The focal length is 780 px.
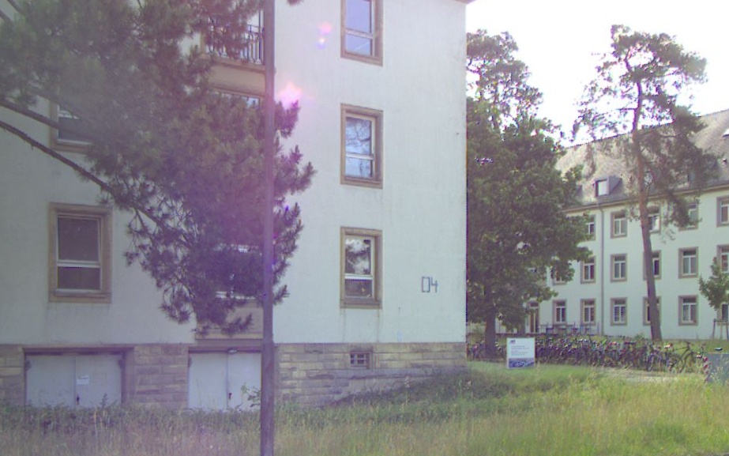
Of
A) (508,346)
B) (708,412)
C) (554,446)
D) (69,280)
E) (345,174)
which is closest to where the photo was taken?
(554,446)

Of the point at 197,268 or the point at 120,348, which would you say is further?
the point at 120,348

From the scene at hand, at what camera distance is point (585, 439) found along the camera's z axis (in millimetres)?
8636

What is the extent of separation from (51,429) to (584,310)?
66.3 m

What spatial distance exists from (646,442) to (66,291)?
529 inches

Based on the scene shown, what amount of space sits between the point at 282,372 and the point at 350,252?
660 cm

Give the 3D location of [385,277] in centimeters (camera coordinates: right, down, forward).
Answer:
(58, 145, 2364)

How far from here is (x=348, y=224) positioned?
22948mm

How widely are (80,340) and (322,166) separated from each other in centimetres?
846

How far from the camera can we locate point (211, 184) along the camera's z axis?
954 cm

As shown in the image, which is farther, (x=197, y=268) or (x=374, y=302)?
(x=374, y=302)

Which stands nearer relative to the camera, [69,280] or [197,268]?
[197,268]

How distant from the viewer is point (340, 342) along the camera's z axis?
2240 cm

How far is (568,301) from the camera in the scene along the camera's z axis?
71.5m

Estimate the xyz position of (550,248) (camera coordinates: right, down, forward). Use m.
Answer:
(9.05, 1.08, 40.43)

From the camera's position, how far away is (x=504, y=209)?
37385 mm

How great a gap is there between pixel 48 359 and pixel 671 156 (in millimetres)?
45592

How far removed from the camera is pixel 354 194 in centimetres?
2323

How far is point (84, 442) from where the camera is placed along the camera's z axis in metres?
7.64

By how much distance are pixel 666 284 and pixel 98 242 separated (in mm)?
55090

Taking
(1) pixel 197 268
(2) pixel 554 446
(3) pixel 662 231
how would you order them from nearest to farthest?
1. (2) pixel 554 446
2. (1) pixel 197 268
3. (3) pixel 662 231

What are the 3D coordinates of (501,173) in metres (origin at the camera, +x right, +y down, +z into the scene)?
(6.29, -2.38, 38.59)

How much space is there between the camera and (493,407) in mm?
11801
